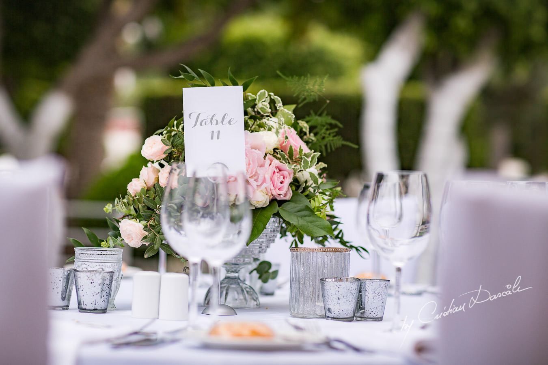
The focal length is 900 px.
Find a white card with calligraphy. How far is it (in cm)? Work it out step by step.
Position in the image: (214, 127)
Opposite edges: (204, 173), (213, 87)
Apparent size = √((213 - 204)² + (173 - 87)²) = 86 px
True size ≈ 13.9 cm
Depth = focal length · true size / apparent size = 900 · 13.9 / 86 = 145.5 cm
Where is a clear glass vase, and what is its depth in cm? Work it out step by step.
Position in the image: (243, 259)
Opposite edges: (227, 304), (275, 217)
Apparent size = √((275 - 227)² + (304 - 217)²) = 99 px
True size ≈ 17.3 cm
Depth = focal length · true size / apparent size = 900 · 17.3 / 99 = 157.3 cm
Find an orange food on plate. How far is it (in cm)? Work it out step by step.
Position in the image: (242, 330)
Opposite edges: (211, 329), (273, 331)
Apparent size = √((273 - 211)² + (331 - 329)²) = 62 px
True size ≈ 7.8 cm
Depth = focal length · true size / apparent size = 900 · 7.8 / 62 = 113.2 cm
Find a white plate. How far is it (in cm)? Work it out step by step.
Position in the image: (262, 342)
Opposite edges: (194, 337), (324, 340)
Apparent size = √((324 - 194)² + (340 - 337)²) = 130 px
True size ≈ 15.8 cm
Depth = focal length · true size / apparent size = 900 · 15.8 / 130 = 109.4 cm
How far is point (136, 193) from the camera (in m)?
1.476
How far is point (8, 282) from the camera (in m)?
1.078
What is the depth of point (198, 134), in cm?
143.7
